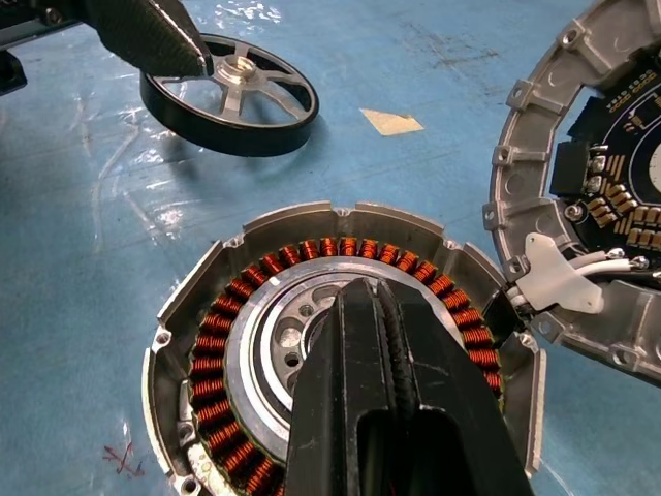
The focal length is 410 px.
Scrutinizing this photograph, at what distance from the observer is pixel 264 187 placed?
180 mm

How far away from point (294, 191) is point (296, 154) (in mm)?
27

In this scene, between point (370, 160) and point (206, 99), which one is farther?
point (206, 99)

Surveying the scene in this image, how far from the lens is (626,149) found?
3.55 inches

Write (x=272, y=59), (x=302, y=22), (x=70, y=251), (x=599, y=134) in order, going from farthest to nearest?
1. (x=302, y=22)
2. (x=272, y=59)
3. (x=70, y=251)
4. (x=599, y=134)

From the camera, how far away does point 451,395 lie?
0.06m

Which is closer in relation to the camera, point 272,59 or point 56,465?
point 56,465

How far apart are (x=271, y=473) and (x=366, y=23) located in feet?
1.02

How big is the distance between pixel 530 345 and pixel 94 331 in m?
0.13

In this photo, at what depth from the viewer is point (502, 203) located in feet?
0.36

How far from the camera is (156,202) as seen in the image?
0.17 meters

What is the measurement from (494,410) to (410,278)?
0.188 feet

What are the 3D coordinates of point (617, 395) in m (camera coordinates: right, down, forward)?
(0.092, 0.046, 0.126)

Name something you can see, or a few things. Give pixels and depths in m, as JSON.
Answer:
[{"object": "spoked rotor", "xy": [228, 91], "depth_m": 0.182}, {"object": "motor housing", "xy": [274, 374], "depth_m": 0.098}]

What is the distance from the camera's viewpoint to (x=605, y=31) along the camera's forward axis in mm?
92

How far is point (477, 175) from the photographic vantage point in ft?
0.63

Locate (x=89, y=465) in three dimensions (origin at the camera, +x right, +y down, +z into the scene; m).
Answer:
(-0.063, 0.057, 0.107)

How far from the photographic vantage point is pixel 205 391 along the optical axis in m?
0.10
